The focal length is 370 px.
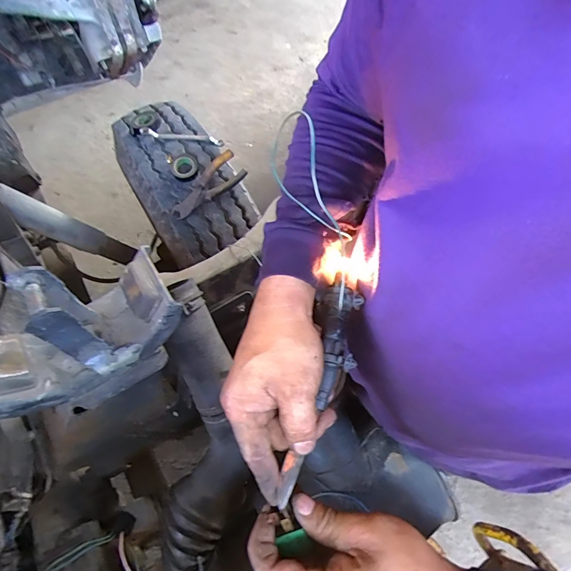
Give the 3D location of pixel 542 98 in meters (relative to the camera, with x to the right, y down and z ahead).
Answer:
(0.112, -0.081, 0.161)

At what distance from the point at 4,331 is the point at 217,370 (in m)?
0.35

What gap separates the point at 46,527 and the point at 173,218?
51.4 cm

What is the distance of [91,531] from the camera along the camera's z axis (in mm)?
546

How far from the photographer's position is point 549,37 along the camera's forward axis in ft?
0.50

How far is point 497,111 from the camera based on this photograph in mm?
175

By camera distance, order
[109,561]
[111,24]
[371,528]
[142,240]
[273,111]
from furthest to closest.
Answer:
[273,111] → [142,240] → [111,24] → [109,561] → [371,528]

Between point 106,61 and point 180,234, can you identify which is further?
point 106,61

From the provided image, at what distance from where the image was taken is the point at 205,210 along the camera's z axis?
68.8 centimetres

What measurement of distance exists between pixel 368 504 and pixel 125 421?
379mm

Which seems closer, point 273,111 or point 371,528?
point 371,528

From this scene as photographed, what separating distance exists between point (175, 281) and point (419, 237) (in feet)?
1.28

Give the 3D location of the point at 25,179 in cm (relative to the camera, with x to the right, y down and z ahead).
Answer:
(-75.3, -30.8, 106.5)

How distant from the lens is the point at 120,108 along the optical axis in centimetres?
161.5

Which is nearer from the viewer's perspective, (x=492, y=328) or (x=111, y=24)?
(x=492, y=328)

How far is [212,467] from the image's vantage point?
21.71 inches

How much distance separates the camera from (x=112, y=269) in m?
1.29

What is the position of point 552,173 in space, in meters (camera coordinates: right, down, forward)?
(0.121, -0.051, 0.166)

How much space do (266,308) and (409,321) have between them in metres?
0.11

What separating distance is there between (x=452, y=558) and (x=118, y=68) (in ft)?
5.29

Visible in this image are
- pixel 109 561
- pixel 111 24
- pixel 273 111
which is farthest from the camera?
pixel 273 111

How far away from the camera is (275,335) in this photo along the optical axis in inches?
10.97

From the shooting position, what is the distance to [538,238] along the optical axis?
177 millimetres
